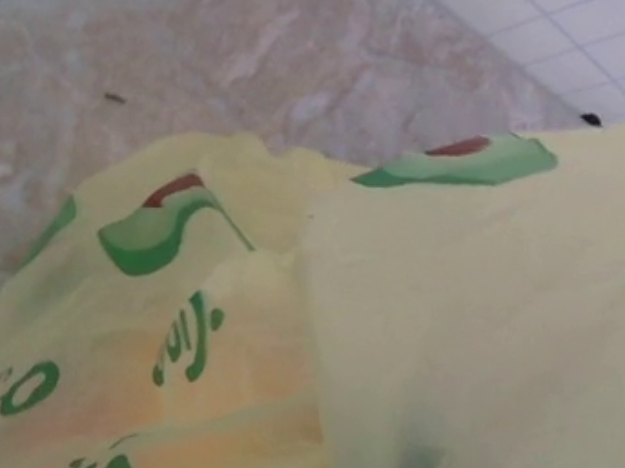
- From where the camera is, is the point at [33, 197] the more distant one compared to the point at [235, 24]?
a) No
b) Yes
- a
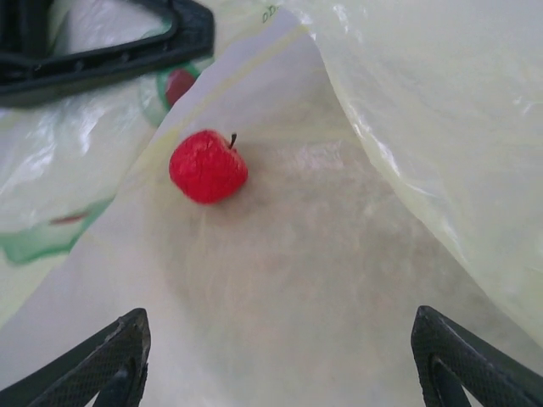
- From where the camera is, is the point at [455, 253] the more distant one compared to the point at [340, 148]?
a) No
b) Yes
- a
